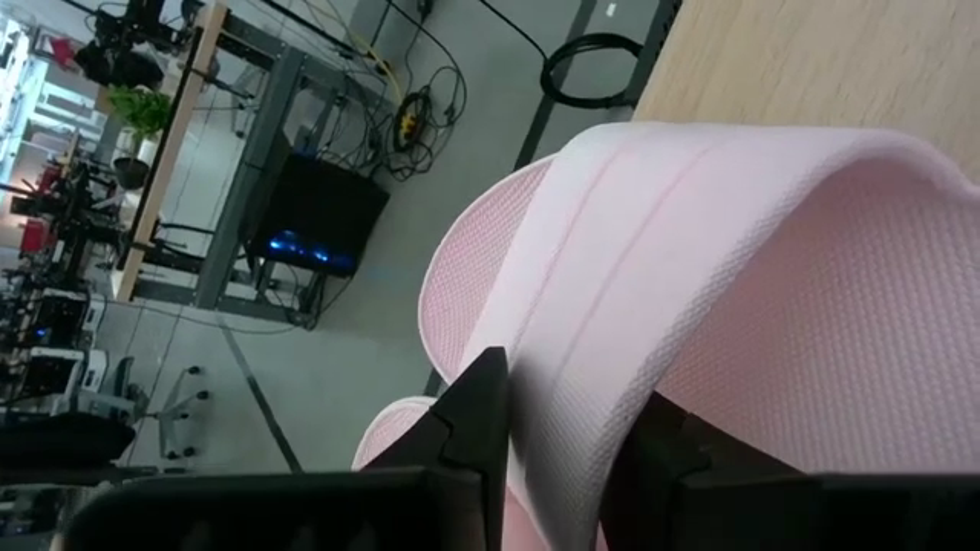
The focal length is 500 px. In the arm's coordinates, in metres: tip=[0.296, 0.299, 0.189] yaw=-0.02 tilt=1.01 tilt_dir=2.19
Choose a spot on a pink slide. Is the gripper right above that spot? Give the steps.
Pink slide: at (729, 267)
Going straight down, the gripper lands at: (655, 397)
Error right in the picture ~ 0.047 m
Error up in the picture ~ 0.005 m
Picture right, in the arm's axes = (cos(yaw), sin(yaw)) = (cos(-0.02), sin(-0.02)) = (1.000, -0.020)
Picture up, in the arm's axes = (-sin(yaw), cos(yaw)) = (0.020, 1.000)
Move = error right * picture right + error up * picture up = 0.047 * (1.000, -0.020) + 0.005 * (0.020, 1.000) = (0.047, 0.004) m
Goal = tip + move = (0.296, 0.299) + (0.047, 0.004) = (0.343, 0.303) m
Length of the move = sqrt(0.047**2 + 0.004**2) = 0.047 m
Lined up (within 0.02 m)? 0.047 >= 0.02, so no
